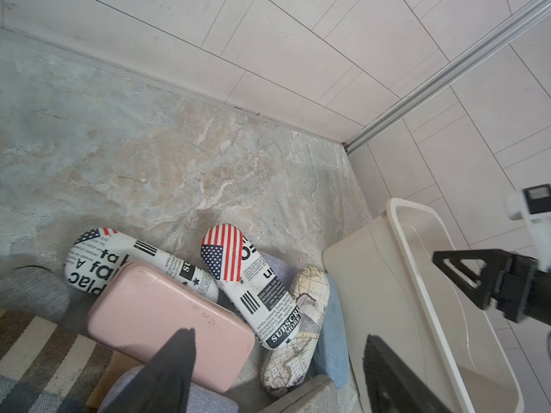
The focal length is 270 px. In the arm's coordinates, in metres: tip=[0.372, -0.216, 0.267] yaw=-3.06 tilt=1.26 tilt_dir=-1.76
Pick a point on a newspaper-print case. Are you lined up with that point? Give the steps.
Newspaper-print case: pixel (105, 261)
Spot straight below the gripper: (106, 389)
Error right in the picture ≈ -0.044 m
Error up in the picture ≈ 0.091 m
Picture right, in the arm's axes = (cos(yaw), sin(yaw)) = (cos(-3.06), sin(-3.06)) = (-0.997, -0.082)
Picture up, in the arm's axes = (-sin(yaw), cos(yaw)) = (0.082, -0.997)
Move = error right × picture right + error up × picture up = -0.044 × (-0.997, -0.082) + 0.091 × (0.082, -0.997) = (0.051, -0.087) m
New position = tip + move = (0.372, -0.216) + (0.051, -0.087) = (0.423, -0.303) m
Distance to move = √(0.051² + (-0.087)²) = 0.101 m
Lined up (within 0.02 m)? 0.101 ≥ 0.02, so no
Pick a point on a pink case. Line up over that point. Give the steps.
Pink case: pixel (171, 319)
Spot straight below the gripper: (106, 389)
Error right in the picture ≈ 0.027 m
Error up in the picture ≈ 0.051 m
Picture right, in the arm's axes = (cos(yaw), sin(yaw)) = (cos(-3.06), sin(-3.06)) = (-0.997, -0.082)
Picture up, in the arm's axes = (-sin(yaw), cos(yaw)) = (0.082, -0.997)
Move = error right × picture right + error up × picture up = 0.027 × (-0.997, -0.082) + 0.051 × (0.082, -0.997) = (-0.023, -0.053) m
New position = tip + move = (0.372, -0.216) + (-0.023, -0.053) = (0.349, -0.269) m
Distance to move = √((-0.023)² + (-0.053)²) = 0.058 m
Already lined up (within 0.02 m)? 0.058 ≥ 0.02, so no
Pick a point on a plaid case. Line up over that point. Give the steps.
Plaid case: pixel (13, 357)
Spot straight below the gripper: (106, 389)
Error right in the picture ≈ -0.074 m
Error up in the picture ≈ 0.010 m
Picture right, in the arm's axes = (cos(yaw), sin(yaw)) = (cos(-3.06), sin(-3.06)) = (-0.997, -0.082)
Picture up, in the arm's axes = (-sin(yaw), cos(yaw)) = (0.082, -0.997)
Move = error right × picture right + error up × picture up = -0.074 × (-0.997, -0.082) + 0.010 × (0.082, -0.997) = (0.075, -0.004) m
New position = tip + move = (0.372, -0.216) + (0.075, -0.004) = (0.447, -0.220) m
Distance to move = √(0.075² + (-0.004)²) = 0.075 m
Already lined up (within 0.02 m)? 0.075 ≥ 0.02, so no
